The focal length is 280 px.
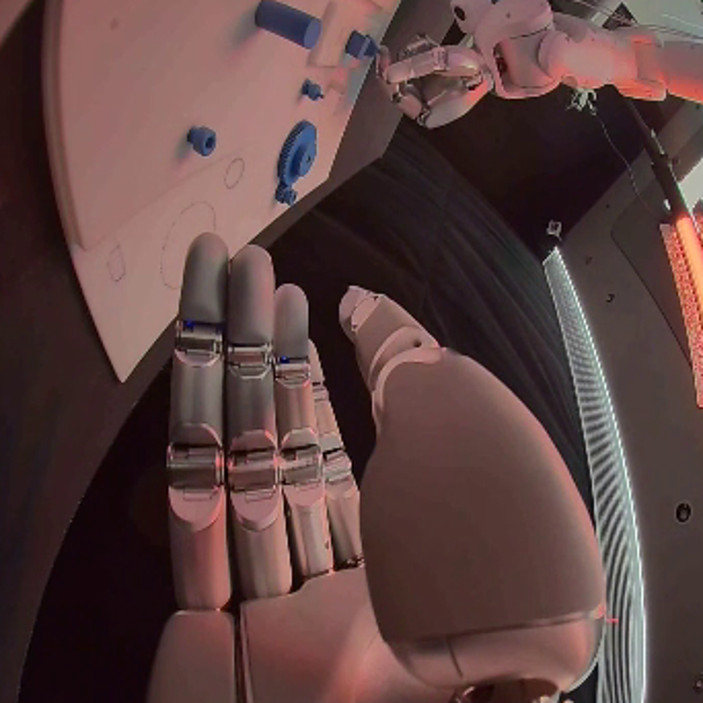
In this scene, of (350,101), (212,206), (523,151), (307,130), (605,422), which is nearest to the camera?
(212,206)

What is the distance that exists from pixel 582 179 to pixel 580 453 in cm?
232.1

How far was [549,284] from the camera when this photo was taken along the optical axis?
2.316 meters

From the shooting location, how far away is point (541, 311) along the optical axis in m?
1.799

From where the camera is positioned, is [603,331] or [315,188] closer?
[315,188]

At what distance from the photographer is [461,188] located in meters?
1.998

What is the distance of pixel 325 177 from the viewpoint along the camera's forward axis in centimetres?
46.6

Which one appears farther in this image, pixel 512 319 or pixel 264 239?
pixel 512 319

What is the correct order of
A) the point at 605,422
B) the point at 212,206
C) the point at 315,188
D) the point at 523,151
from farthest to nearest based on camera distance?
the point at 523,151
the point at 605,422
the point at 315,188
the point at 212,206

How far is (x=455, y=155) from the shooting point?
2247mm

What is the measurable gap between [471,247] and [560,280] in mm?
1488

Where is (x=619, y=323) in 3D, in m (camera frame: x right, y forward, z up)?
(1.939, 1.427, 0.252)

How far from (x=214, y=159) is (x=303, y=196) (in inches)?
9.80

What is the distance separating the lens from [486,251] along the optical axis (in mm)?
1623

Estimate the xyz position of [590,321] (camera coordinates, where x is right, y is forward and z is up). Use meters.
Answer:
(1.891, 1.692, 0.268)

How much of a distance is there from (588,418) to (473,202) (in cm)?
156.2

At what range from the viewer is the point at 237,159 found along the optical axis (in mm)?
212

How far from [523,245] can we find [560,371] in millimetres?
1285

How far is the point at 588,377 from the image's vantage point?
4.997 feet

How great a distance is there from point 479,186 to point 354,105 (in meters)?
2.514

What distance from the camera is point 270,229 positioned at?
1.205 ft

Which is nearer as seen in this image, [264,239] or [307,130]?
[307,130]

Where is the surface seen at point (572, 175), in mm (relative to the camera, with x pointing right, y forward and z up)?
(2156, 2069, 1540)
